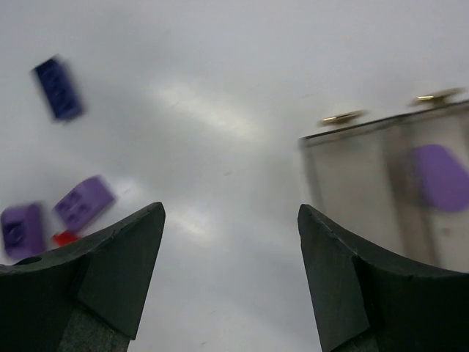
Q: Ignore everything else; how wide is the dark blue lego seen at column 62, row 98? Round it. Write numbers in words.
A: three centimetres
Q: The dark blue lego seen at column 62, row 98 length? Round it. Write numbers in words.
A: seven centimetres
Q: Which is closer: the dark blue lego seen at column 62, row 98, the dark purple lego seen at column 443, row 177?
A: the dark purple lego
Q: What distance is there between the dark blue lego seen at column 62, row 98 and the dark purple lego seen at column 443, row 177? Round it. Write numbers in words.
A: thirty-seven centimetres
